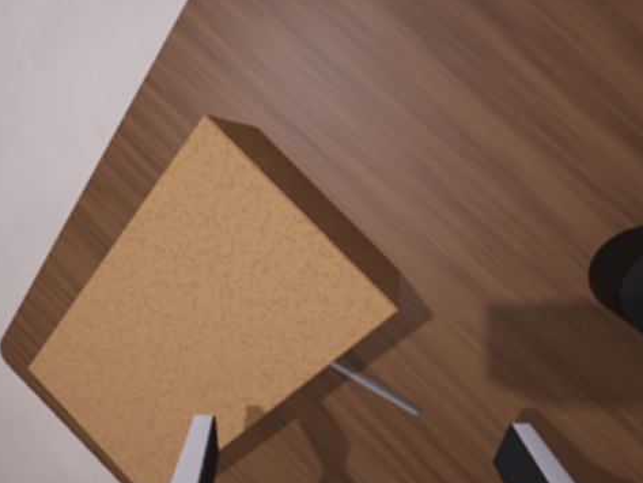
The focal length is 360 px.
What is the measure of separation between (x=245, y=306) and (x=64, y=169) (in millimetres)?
150

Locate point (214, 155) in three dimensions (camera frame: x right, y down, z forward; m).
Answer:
(-0.036, -0.029, 0.119)

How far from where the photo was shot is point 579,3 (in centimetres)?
13.3

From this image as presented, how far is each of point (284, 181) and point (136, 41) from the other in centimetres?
11.4

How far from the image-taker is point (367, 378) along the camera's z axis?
0.570 ft

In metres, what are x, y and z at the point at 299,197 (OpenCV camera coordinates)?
(-0.008, -0.015, 0.128)

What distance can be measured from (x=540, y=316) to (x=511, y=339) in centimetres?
1.5

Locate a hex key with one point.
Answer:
(375, 387)

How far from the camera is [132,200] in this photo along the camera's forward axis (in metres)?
0.184

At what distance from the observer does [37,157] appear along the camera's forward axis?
195mm

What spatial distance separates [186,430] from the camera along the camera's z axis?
146 millimetres

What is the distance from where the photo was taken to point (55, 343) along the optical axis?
153 millimetres

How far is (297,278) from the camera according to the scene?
122 millimetres

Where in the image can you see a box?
(214,304)

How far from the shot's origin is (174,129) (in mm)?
171

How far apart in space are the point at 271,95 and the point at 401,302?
0.109 meters
